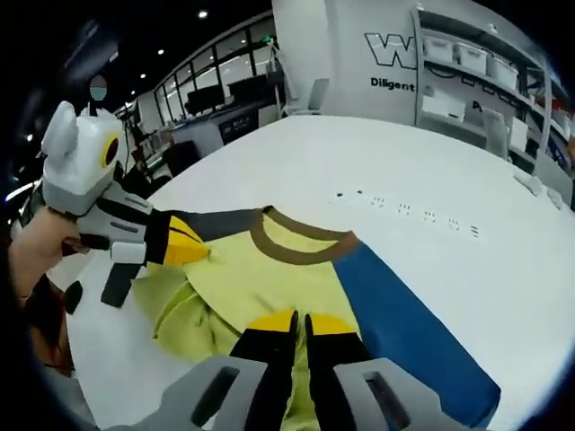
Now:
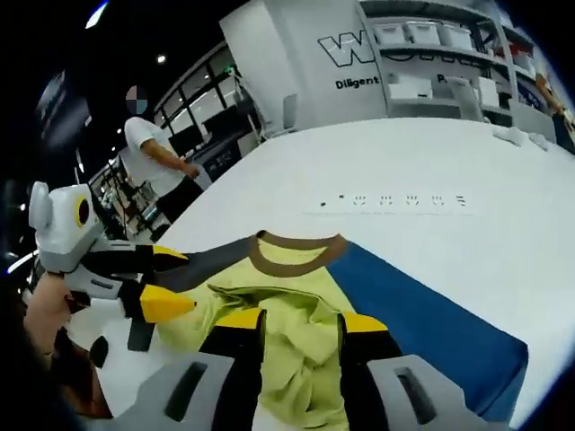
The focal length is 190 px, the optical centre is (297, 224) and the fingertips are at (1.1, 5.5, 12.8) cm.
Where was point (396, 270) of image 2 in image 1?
[402, 284]
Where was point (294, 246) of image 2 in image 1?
[302, 231]
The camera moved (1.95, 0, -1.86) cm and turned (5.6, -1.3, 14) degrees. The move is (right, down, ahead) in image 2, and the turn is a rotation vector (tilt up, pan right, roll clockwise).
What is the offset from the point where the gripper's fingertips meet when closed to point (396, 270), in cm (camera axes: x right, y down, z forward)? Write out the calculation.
In image 1: (402, 284)
Lens distortion: too large to triangulate
Depth ~ 17.8 cm
Right of the camera ~ 10.5 cm
Down from the camera ~ 4.9 cm
Offset = (right, down, depth) - fingertips = (10.5, 4.9, 17.8) - (1.1, 5.5, 12.8) = (9.4, -0.6, 5.0) cm
Between the fingers? no
